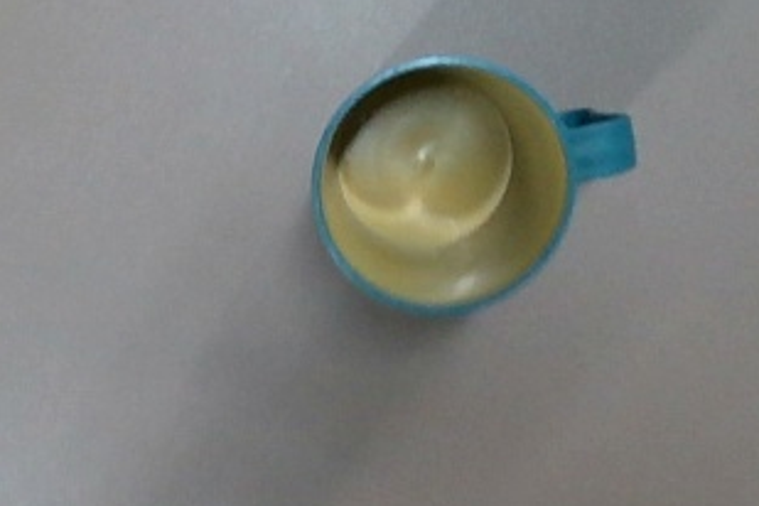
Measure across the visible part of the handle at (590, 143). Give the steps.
True size ≈ 2.3 cm
Edge pixels: (565, 149), (632, 134)
Size in the image = √((632 − 565)² + (149 − 134)²) = 69 px
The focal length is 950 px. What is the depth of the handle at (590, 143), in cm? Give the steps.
Distance from the camera = focal length × true size ÷ size in the image = 950 × 2.3 ÷ 69 = 31.7 cm
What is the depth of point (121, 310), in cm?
42.2
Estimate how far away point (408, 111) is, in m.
0.39
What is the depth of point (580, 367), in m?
0.42
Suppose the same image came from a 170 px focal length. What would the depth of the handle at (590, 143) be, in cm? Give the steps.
Distance from the camera = focal length × true size ÷ size in the image = 170 × 2.3 ÷ 69 = 5.7 cm
